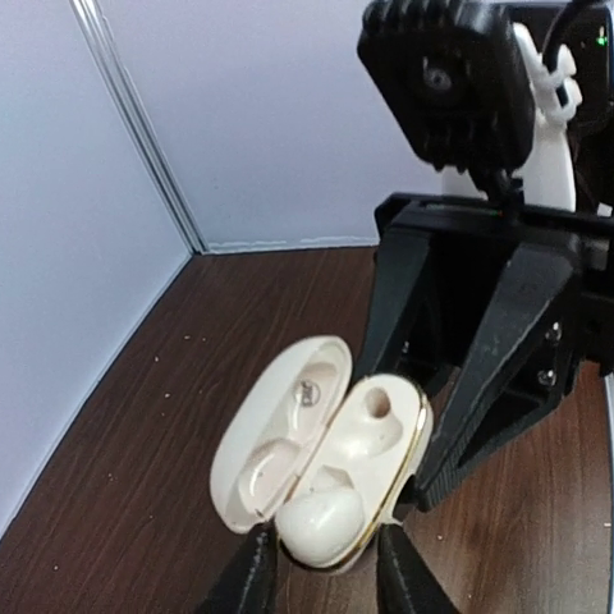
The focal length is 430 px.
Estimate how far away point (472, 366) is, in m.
0.107
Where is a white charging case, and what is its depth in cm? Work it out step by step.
Pixel: (317, 459)
Opposite edges: (239, 411), (399, 491)
Span in pixels = √((399 − 239)² + (491 − 411)²) = 179 px
True span ≈ 4.1 cm
Distance from the camera = focal length × true span / span in pixels = 430 × 4.1 / 179 = 9.8 cm
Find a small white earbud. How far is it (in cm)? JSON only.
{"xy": [317, 523], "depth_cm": 8.0}
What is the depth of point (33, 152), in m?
0.530
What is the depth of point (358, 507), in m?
0.085
